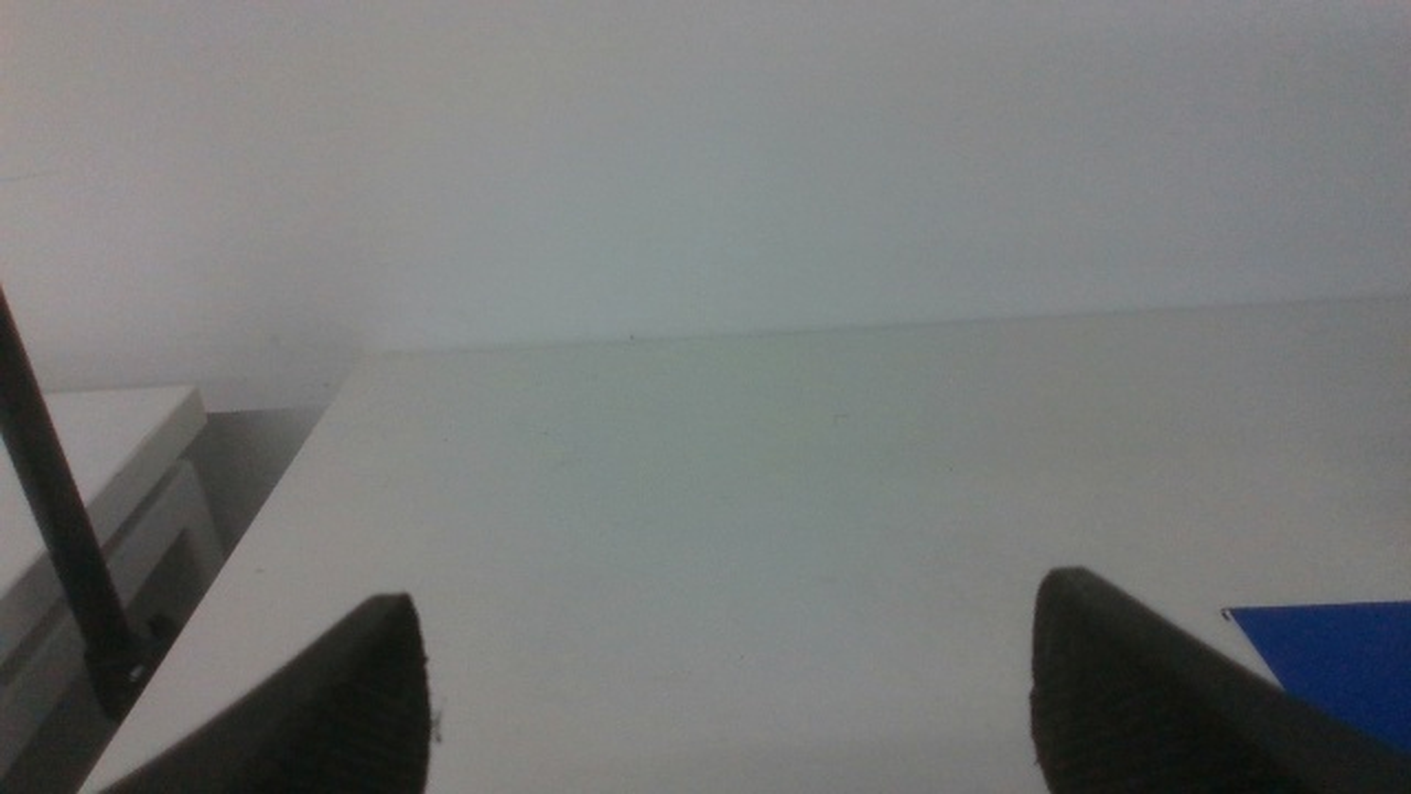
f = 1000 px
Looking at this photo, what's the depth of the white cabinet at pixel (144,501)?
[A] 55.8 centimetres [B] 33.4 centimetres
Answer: A
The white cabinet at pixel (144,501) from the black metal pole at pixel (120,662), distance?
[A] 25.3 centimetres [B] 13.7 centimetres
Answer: B
